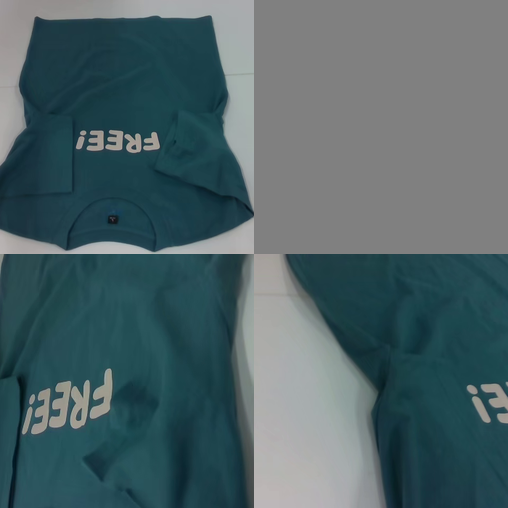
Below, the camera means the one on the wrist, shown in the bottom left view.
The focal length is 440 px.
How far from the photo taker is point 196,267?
1.218 feet

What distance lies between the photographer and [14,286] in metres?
0.706

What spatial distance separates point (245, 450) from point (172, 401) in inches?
2.38

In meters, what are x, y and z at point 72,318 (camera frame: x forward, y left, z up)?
(0.522, 0.065, 0.075)

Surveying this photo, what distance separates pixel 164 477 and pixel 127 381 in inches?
4.53

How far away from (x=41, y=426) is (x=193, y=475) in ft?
0.839

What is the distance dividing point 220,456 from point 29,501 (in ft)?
0.880

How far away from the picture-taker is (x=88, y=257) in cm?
53.2

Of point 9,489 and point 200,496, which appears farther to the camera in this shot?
point 9,489

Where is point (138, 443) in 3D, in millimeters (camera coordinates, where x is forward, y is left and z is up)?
(354, -9, -50)

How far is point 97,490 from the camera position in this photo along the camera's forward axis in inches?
15.38

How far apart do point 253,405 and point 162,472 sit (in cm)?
7.7

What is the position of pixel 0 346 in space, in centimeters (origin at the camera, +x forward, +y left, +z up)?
(67.4, 19.8, 5.4)

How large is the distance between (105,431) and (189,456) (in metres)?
0.121

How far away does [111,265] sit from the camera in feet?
1.595

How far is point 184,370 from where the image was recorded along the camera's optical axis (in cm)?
32.7

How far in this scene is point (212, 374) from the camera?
314mm

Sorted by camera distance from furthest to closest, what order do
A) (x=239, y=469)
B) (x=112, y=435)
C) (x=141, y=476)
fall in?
(x=112, y=435)
(x=141, y=476)
(x=239, y=469)

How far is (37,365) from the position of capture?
0.560 meters

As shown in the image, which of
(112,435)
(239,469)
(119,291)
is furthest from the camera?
(119,291)

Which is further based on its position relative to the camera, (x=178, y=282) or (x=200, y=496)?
(x=178, y=282)

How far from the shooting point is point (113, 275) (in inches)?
18.71

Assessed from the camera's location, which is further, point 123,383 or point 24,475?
point 24,475
